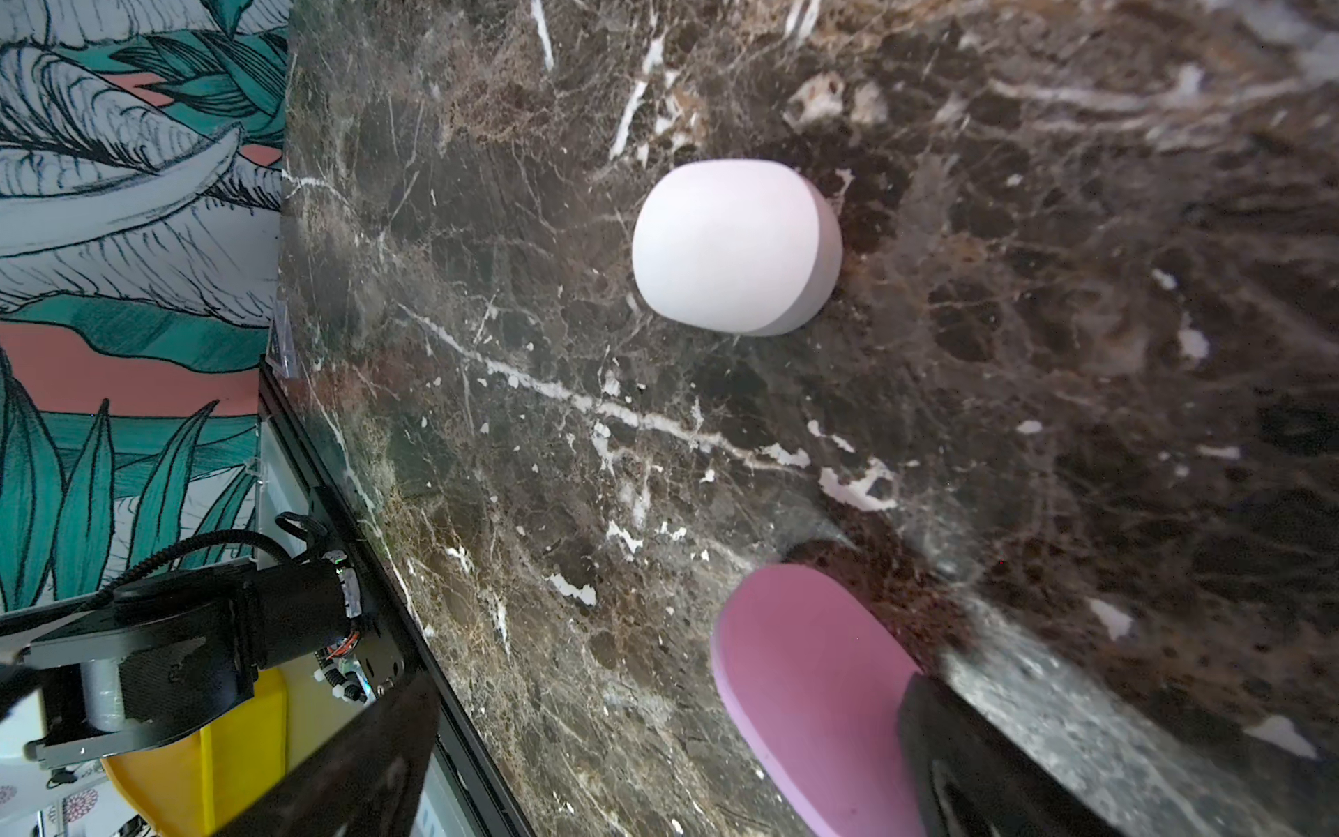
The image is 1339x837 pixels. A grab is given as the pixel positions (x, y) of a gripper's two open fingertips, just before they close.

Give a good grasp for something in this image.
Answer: [[726, 370], [771, 136]]

